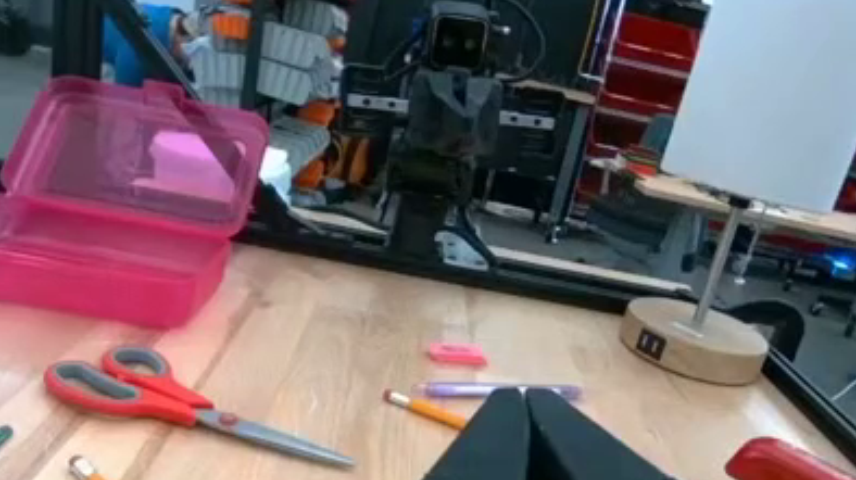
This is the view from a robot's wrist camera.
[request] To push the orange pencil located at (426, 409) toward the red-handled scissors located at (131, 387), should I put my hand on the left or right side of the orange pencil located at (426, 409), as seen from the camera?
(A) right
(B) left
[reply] A
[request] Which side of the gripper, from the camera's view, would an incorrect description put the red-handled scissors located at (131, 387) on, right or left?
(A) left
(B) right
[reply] B
